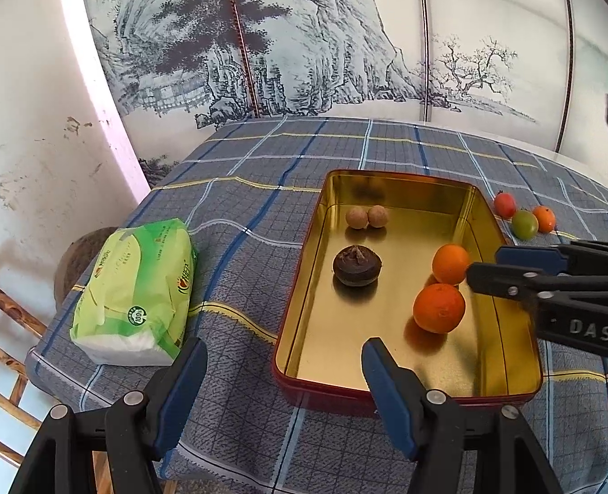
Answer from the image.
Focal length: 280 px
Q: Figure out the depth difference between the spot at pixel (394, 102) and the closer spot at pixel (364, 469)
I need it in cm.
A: About 55.4cm.
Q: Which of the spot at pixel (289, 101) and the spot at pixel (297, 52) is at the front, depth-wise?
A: The spot at pixel (297, 52).
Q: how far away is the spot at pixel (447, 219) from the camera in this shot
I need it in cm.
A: About 29.9cm.
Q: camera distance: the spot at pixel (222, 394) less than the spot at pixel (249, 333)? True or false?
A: True.
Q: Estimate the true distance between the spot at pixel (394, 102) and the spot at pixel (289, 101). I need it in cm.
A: About 29.8cm.
